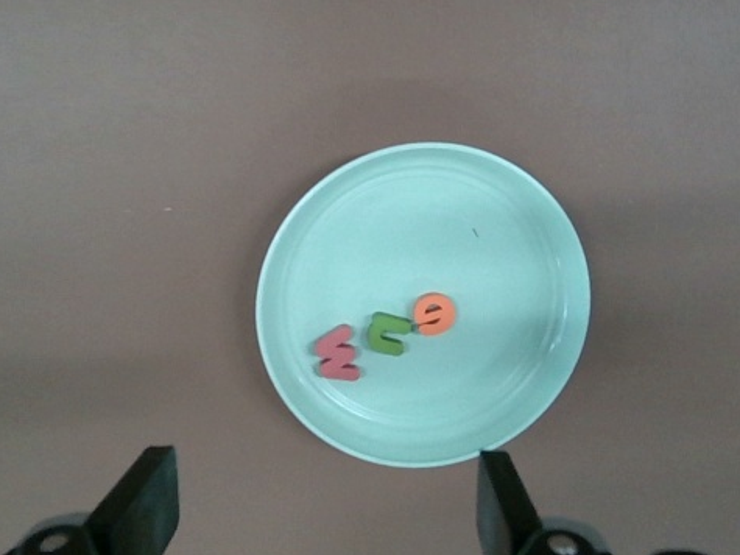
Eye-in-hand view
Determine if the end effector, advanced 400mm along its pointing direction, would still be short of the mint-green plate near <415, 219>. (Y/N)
N
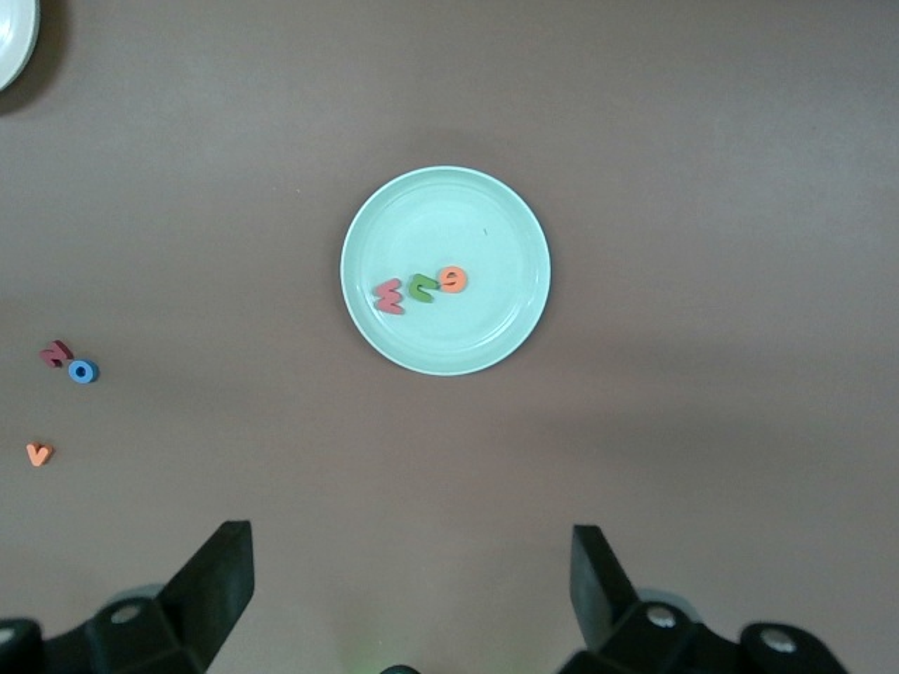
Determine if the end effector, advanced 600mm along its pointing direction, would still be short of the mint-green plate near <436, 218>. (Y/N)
N
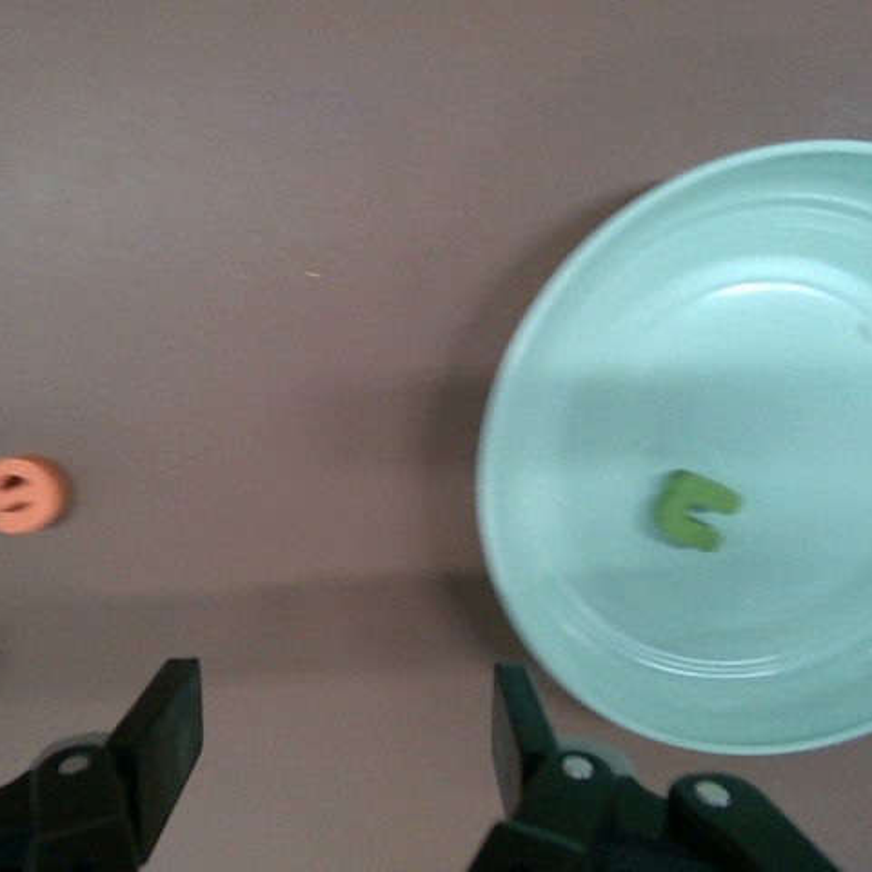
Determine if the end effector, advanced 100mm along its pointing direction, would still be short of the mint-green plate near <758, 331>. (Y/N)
N
